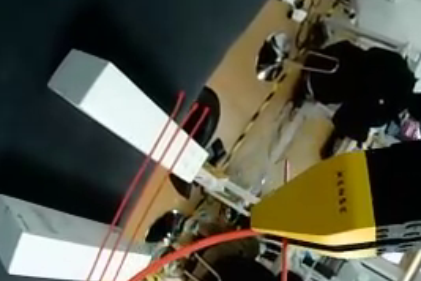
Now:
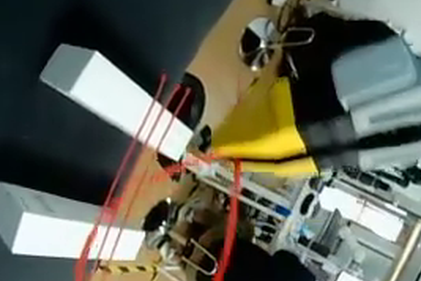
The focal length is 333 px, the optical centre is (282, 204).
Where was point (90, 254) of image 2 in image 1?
[93, 276]
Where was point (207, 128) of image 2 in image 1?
[218, 141]
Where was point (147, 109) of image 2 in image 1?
[162, 128]
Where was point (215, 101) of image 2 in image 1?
[229, 116]
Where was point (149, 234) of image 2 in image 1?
[152, 246]
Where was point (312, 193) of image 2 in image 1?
hidden
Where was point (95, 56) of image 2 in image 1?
[108, 66]
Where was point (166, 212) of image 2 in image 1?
[171, 223]
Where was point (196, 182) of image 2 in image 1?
[204, 195]
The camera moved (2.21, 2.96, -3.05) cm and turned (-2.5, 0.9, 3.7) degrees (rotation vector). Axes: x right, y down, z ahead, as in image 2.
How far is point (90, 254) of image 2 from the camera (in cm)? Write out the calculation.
Match in image 1: (93, 276)
Lens distortion: too large to triangulate
Estimated depth ≈ 47.9 cm
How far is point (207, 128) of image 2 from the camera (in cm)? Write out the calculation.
Match in image 1: (218, 141)
Lens distortion: small
With the camera's turn undone = (218, 141) rotated by (2.5, -0.9, -3.7) degrees = (207, 130)
Parallax in y = 130 - 128 = 2 px, too small to triangulate
Estimated depth ≈ 211.5 cm
